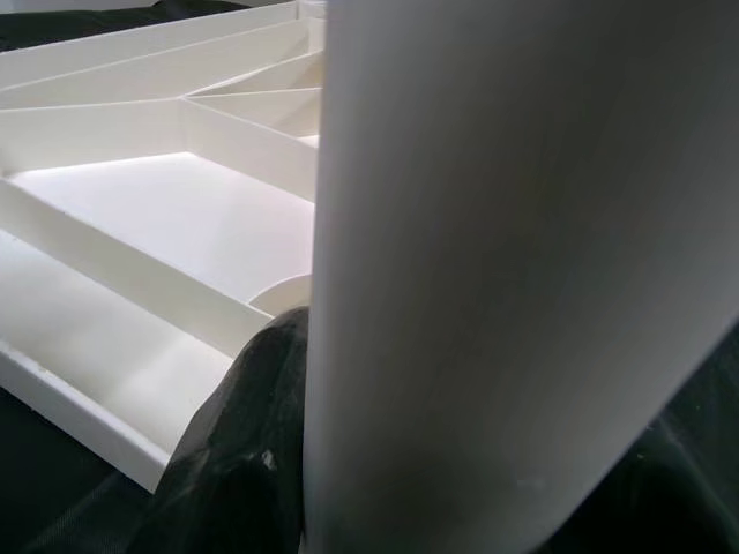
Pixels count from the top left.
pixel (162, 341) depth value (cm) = 18.2
